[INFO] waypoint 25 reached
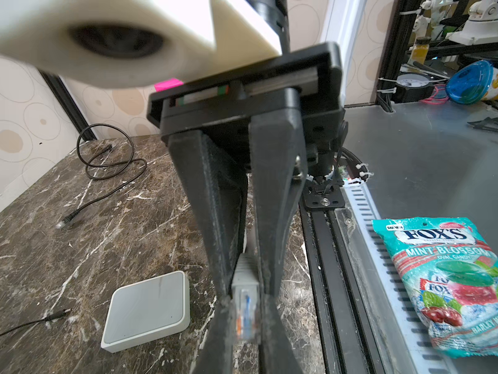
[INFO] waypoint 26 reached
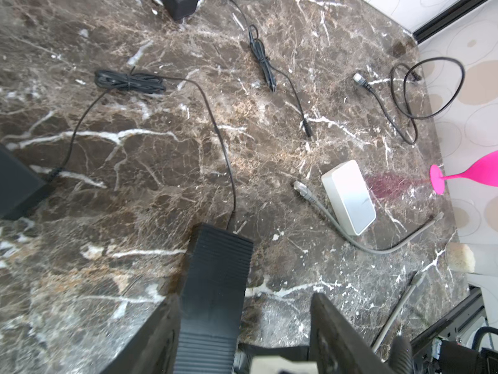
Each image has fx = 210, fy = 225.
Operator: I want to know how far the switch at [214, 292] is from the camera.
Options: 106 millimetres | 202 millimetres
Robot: 202 millimetres
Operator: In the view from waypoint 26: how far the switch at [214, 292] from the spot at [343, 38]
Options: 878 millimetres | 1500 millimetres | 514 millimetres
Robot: 514 millimetres
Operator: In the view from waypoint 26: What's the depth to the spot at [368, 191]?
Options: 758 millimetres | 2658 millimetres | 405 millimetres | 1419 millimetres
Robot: 405 millimetres
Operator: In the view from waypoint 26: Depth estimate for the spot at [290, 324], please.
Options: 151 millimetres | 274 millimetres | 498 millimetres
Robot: 274 millimetres
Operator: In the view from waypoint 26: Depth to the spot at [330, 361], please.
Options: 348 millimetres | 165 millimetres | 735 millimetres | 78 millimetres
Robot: 78 millimetres
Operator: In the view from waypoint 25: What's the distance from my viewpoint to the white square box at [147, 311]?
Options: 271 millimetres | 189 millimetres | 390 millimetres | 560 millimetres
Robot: 271 millimetres
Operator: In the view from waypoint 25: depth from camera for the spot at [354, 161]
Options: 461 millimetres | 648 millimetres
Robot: 461 millimetres
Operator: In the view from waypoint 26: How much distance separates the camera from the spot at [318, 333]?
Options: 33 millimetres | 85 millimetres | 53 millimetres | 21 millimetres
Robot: 85 millimetres
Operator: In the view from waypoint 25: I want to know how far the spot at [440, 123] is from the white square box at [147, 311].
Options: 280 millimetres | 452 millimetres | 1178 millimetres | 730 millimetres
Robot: 730 millimetres
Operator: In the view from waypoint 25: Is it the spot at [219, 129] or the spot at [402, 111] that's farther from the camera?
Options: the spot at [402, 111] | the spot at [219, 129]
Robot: the spot at [402, 111]
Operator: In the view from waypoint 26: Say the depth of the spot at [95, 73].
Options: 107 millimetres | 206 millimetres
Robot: 206 millimetres
